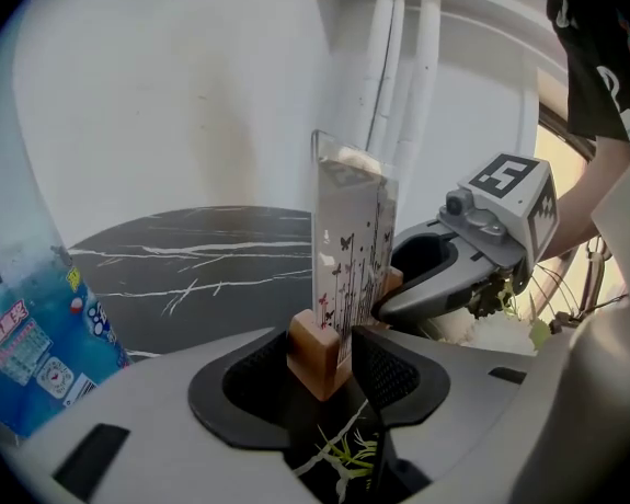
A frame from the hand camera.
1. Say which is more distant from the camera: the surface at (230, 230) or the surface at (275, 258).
surface at (230, 230)
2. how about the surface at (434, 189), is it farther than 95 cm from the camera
No
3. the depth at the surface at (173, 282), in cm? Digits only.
14.8
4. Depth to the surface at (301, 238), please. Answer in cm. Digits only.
30.7
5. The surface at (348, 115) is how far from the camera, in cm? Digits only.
53.4
